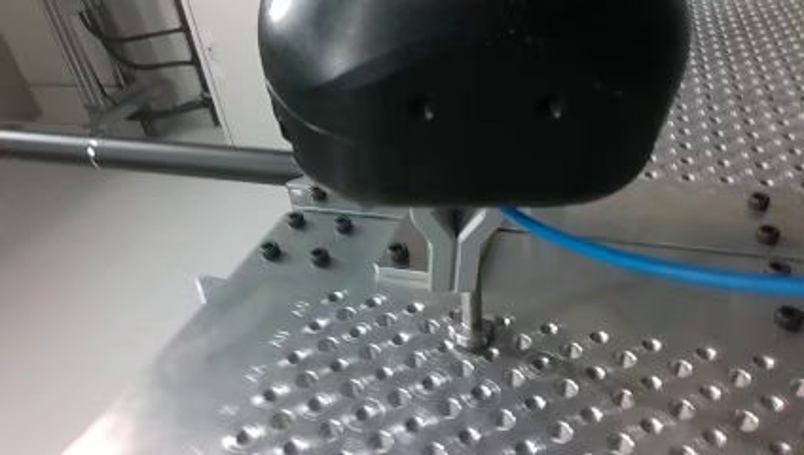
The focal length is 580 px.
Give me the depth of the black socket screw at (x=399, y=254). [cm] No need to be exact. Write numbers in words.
Twenty-eight centimetres.
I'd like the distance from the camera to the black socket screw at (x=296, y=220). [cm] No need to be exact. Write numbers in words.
Thirty-three centimetres.
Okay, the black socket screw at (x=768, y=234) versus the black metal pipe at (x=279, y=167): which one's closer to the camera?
The black socket screw.
